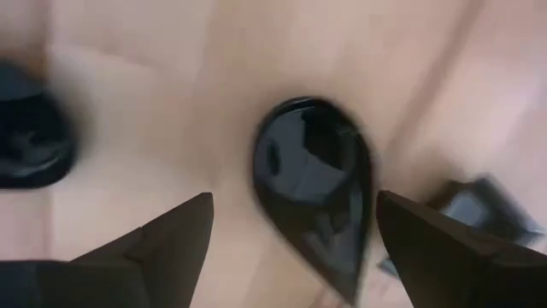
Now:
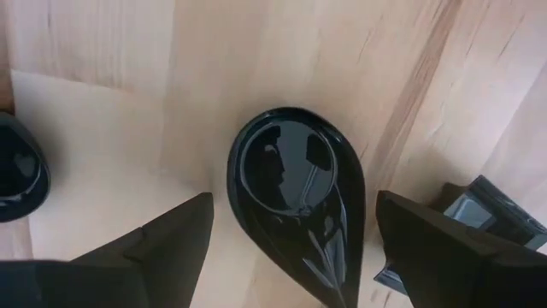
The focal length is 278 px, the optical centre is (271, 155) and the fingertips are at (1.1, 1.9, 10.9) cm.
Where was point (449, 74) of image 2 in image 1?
[463, 75]
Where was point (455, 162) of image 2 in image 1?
[458, 161]
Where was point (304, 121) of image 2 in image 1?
[324, 111]
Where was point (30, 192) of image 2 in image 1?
[55, 162]
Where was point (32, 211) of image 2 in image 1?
[59, 182]
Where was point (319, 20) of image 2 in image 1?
[348, 16]
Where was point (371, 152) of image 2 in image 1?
[384, 147]
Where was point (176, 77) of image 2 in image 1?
[205, 60]
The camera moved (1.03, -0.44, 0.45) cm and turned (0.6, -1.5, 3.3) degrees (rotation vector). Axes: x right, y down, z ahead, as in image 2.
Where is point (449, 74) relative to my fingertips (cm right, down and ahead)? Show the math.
Match in image 1: (463, 75)
Lens distortion: small
With the camera's turn undone = (463, 75) rotated by (-0.6, 1.5, -3.3) degrees = (468, 65)
Disparity in x = 468 - 449 = 19 px
Pixels from centre = 468 - 271 = 197 px
Depth = (focal length · move right - pixels from centre · move ahead) / disparity = (278 · 1.03 - 197 · 0.45) / 19 = (286.34 - 88.65) / 19 = 197.69 / 19 = 10.4 cm
Right of the camera ≈ 6.8 cm
Down from the camera ≈ -3.1 cm
From the fingertips = (right, down, depth) - fingertips = (6.8, -3.1, 10.4) - (1.1, 1.9, 10.9) = (5.7, -5.0, -0.5) cm
Is that point where the fingertips would close? no
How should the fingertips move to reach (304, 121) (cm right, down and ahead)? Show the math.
Match in image 1: (324, 111)
Lens distortion: small
With the camera's turn undone = (324, 111) rotated by (-0.6, 1.5, -3.3) degrees = (329, 111)
Disparity in x = 329 - 304 = 25 px
Pixels from centre = 329 - 271 = 58 px
Depth = (focal length · move right - pixels from centre · move ahead) / disparity = (278 · 1.03 - 58 · 0.45) / 25 = (286.34 - 26.1) / 25 = 260.24 / 25 = 10.4 cm
Right of the camera = (x - centre x) · depth / focal length = (304 - 271) · 10.4 / 278 = 1.2 cm
Down from the camera = (y - centre y) · depth / focal length = (121 - 155) · 10.4 / 278 = -1.3 cm
From the fingertips = (right, down, depth) - fingertips = (1.2, -1.3, 10.4) - (1.1, 1.9, 10.9) = (0.1, -3.2, -0.5) cm
Is that point where the fingertips would close? no
